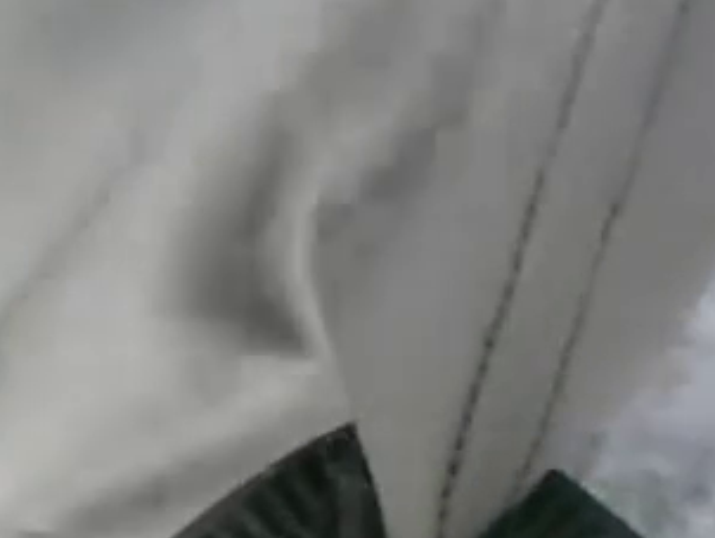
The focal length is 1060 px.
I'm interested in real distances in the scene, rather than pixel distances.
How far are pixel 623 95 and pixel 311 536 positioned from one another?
60 millimetres

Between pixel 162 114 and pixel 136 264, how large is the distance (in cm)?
1.9

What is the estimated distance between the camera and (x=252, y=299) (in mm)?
139

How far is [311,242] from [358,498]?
0.033 metres

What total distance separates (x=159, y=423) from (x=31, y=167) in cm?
3.6

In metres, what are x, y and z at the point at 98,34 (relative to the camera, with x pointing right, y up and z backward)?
(-0.029, 0.027, -0.128)

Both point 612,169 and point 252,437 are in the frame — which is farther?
point 252,437

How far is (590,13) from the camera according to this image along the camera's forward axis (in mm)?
117

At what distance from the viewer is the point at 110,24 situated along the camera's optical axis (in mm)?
127

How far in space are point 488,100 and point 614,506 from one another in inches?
2.77

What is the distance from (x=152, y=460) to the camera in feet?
0.484

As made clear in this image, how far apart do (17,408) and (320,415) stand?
0.041 meters

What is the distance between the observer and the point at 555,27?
0.119 metres

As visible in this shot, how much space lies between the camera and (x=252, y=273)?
0.138 m

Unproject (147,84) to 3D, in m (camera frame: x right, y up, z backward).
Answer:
(-0.024, 0.022, -0.130)

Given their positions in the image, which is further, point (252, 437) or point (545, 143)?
point (252, 437)

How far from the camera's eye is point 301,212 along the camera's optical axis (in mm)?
133

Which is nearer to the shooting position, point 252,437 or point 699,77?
point 699,77

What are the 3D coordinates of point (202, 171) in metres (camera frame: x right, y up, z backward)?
(-0.018, 0.012, -0.132)

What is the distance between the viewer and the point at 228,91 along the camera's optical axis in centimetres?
12.8

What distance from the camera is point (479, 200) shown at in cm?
12.7
